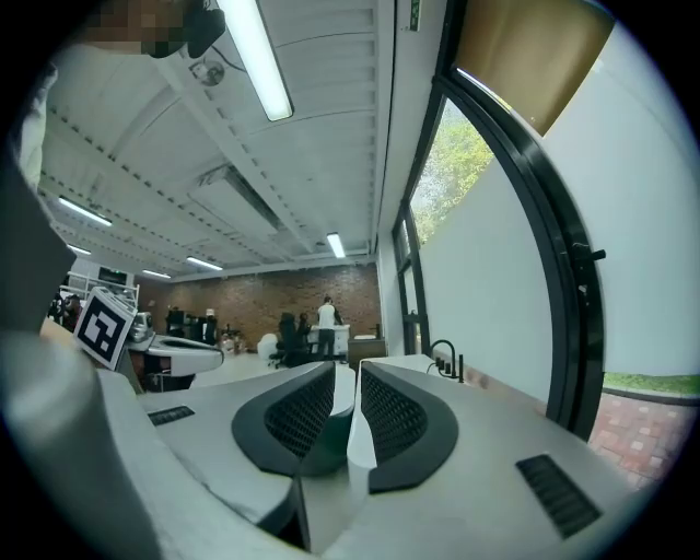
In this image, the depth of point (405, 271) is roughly 3.55 m.
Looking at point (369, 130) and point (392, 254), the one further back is point (392, 254).
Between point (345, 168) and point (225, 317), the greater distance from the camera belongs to point (225, 317).
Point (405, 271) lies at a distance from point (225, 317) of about 6.40 m.
